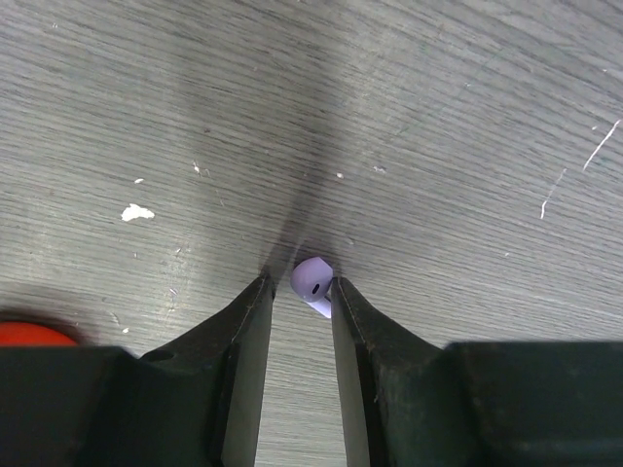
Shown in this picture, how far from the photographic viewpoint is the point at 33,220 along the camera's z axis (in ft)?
0.405

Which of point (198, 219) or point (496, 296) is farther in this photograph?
point (496, 296)

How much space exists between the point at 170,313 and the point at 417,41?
131 mm

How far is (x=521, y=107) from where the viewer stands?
0.370 feet

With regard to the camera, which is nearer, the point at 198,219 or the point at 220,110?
the point at 220,110

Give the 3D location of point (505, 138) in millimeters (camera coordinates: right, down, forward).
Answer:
(63, -31, 119)

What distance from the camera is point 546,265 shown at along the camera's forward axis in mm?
157

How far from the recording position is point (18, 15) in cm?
8.9

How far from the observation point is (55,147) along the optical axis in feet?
0.357

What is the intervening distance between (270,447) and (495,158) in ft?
0.710

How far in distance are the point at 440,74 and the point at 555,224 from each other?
0.261ft

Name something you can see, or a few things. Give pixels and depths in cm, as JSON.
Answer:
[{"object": "loose earbud", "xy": [312, 280], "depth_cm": 14.4}]

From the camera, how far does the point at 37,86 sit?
98mm

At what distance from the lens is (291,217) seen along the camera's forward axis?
0.431ft

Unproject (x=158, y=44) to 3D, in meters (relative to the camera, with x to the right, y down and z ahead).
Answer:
(-0.037, -0.048, 0.094)

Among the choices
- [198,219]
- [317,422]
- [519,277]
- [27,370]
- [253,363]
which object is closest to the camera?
[27,370]

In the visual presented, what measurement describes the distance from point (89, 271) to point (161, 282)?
0.026 meters

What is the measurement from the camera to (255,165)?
0.386ft
